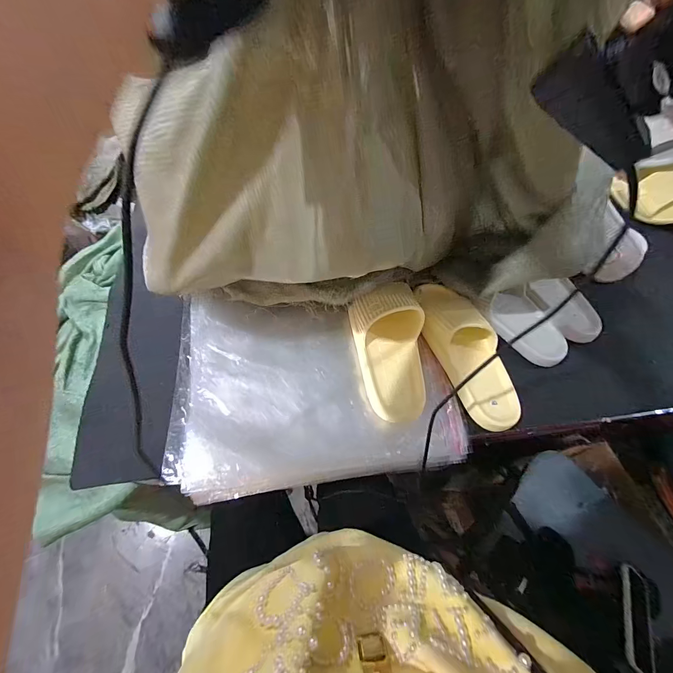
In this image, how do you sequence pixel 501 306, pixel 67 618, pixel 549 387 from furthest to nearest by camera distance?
pixel 67 618
pixel 549 387
pixel 501 306

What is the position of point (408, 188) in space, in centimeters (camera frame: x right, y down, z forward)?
(7.8, -15.9, 33.8)

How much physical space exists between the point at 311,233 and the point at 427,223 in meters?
0.181

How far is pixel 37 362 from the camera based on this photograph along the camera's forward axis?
111 mm

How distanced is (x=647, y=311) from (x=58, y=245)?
2.825 ft

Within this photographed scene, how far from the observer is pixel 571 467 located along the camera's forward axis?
0.779 meters

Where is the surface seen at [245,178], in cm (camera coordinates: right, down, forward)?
(-8.0, -13.9, 27.8)

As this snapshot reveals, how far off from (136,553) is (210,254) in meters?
1.133

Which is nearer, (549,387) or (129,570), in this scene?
(549,387)

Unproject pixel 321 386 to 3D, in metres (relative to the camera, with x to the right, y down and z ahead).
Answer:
(-0.023, 0.075, 0.473)

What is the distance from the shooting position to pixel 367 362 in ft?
1.557

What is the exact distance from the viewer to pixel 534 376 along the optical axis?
2.778 ft

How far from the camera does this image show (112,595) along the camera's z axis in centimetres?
96.6

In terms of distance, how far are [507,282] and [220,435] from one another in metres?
0.465

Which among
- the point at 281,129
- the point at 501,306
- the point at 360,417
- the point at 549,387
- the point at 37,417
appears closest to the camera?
the point at 37,417

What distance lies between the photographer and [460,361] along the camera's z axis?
20.91 inches

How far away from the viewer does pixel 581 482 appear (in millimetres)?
755

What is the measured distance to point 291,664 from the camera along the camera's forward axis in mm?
159

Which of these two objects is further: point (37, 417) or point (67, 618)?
point (67, 618)

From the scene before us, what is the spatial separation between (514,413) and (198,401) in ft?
1.494

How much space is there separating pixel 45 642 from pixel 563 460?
58.52 inches

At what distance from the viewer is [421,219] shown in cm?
38.3

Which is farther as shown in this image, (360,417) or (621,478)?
(621,478)
